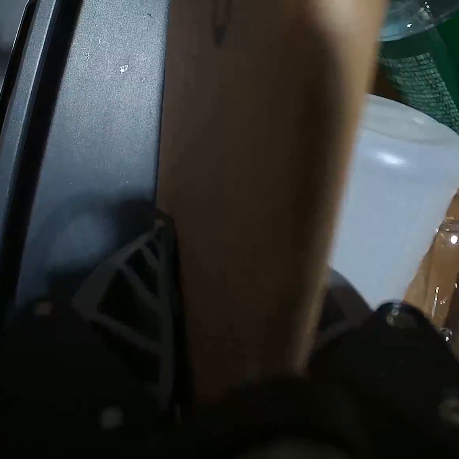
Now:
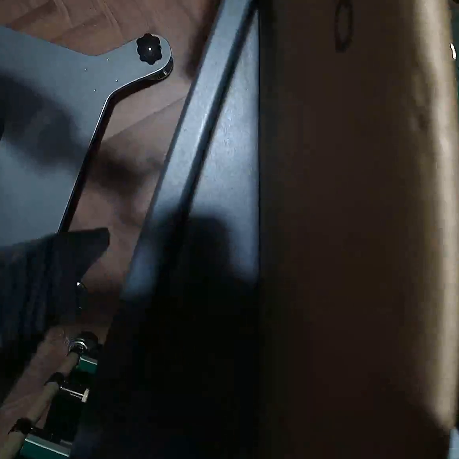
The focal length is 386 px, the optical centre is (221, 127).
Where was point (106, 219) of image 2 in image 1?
hidden
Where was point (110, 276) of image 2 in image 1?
hidden
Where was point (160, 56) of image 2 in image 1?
out of view
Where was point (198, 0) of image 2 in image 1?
out of view
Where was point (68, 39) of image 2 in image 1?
out of view
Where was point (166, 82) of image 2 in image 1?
out of view
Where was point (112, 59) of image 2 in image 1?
out of view
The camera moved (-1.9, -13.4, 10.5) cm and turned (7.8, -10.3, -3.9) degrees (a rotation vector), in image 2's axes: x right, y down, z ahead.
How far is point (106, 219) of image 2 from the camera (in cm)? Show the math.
In image 1: hidden, so can't triangulate
Depth: about 100.9 cm
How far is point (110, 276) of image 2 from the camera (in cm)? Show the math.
In image 1: hidden, so can't triangulate
Depth: about 97.6 cm
